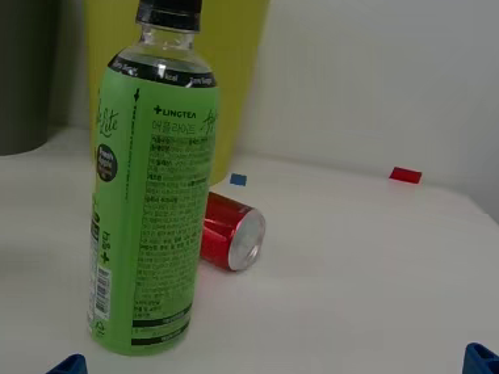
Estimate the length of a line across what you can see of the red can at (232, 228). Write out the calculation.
Physical size ~ 5.4 cm
Edge pixels: (223, 269), (239, 202)
Apparent size = sqrt((239 - 223)**2 + (269 - 202)**2) = 69 px
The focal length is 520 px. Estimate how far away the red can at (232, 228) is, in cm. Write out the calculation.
Depth = focal length * physical size / apparent size = 520 * 5.4 / 69 = 40.7 cm
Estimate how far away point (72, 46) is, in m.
0.63
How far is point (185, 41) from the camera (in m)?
0.26
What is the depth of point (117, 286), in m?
0.28
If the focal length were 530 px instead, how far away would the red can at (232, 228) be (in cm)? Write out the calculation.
Depth = focal length * physical size / apparent size = 530 * 5.4 / 69 = 41.5 cm
